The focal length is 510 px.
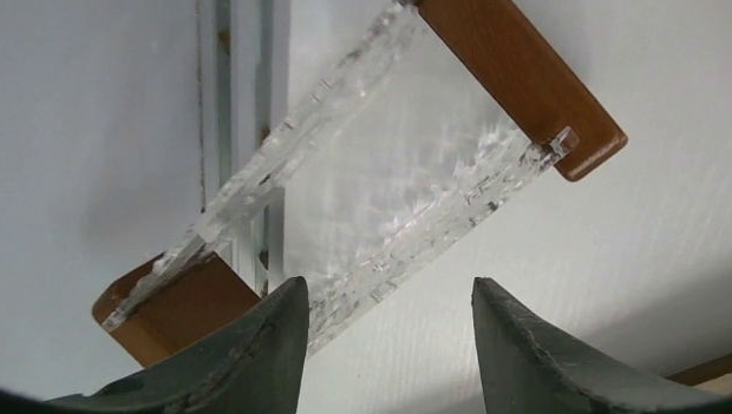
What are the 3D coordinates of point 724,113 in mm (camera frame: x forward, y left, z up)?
(172, -126, 33)

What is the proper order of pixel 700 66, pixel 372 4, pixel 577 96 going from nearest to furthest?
pixel 577 96, pixel 700 66, pixel 372 4

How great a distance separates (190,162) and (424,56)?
0.14 m

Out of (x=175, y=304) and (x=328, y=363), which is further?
(x=328, y=363)

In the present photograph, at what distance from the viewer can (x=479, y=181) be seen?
0.677ft

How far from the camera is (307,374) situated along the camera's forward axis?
0.869 feet

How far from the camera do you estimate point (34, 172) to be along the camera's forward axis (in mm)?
277

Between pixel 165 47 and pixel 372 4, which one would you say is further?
pixel 165 47

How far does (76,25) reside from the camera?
24.3cm

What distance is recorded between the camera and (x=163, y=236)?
0.28 m

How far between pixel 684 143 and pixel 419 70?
10.2cm

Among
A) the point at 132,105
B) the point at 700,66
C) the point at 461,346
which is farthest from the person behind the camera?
the point at 132,105

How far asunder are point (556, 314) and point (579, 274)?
0.02 meters

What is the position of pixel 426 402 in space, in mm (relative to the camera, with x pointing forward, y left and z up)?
(246, -30, -97)

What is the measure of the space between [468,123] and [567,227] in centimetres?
5.8

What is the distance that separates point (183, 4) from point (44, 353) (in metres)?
0.23

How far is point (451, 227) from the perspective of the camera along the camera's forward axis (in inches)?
8.49

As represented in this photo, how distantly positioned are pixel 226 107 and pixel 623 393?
0.24 m

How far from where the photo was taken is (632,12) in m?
0.17

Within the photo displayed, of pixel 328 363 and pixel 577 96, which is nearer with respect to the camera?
pixel 577 96

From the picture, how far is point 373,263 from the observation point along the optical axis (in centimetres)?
23.3

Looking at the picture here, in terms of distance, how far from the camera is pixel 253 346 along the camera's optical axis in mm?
93

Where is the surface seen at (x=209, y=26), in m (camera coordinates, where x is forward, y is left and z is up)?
(0.262, 0.078, 0.090)
